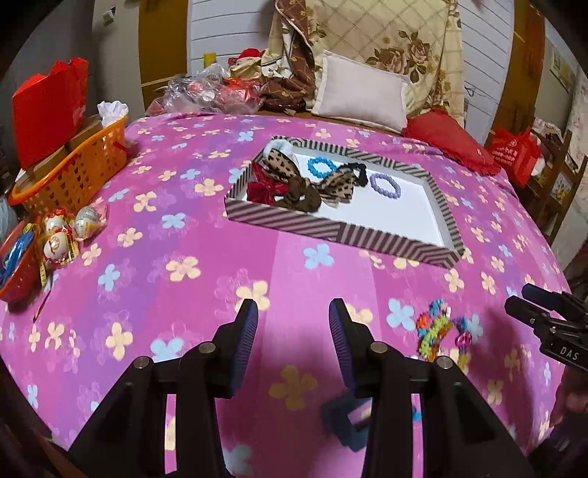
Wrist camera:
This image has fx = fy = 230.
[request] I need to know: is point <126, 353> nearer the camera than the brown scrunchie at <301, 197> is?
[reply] yes
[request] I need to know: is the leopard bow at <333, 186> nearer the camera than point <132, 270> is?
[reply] no
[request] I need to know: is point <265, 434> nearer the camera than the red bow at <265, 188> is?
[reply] yes
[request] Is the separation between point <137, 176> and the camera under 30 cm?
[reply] no
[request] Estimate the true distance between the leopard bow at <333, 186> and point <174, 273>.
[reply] Roughly 25 cm in a straight line.
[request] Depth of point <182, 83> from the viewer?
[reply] I'd say 63 cm.
